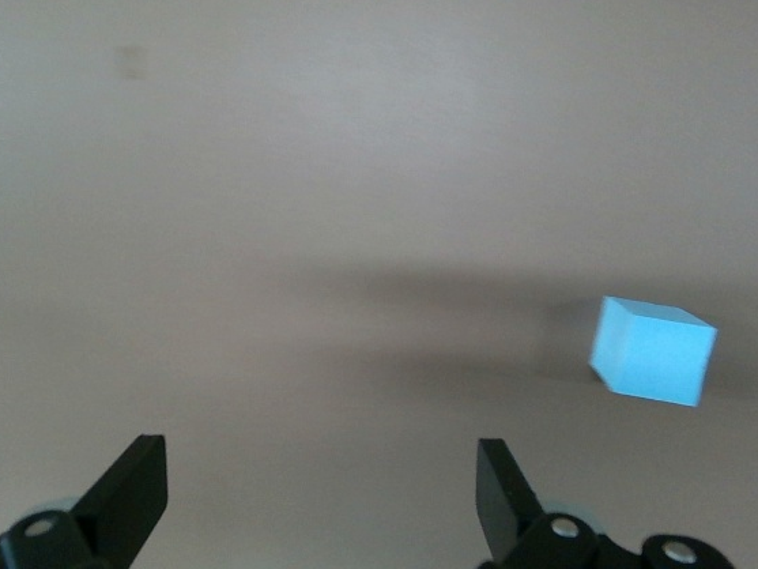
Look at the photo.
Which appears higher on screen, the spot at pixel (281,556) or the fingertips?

the fingertips

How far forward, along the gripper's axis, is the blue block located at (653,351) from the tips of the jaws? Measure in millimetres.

202 millimeters

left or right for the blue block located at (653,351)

right

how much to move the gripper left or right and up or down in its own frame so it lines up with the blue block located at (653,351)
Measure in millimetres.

218 millimeters to the right, 28 millimeters down

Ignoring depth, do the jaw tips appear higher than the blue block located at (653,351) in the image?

no

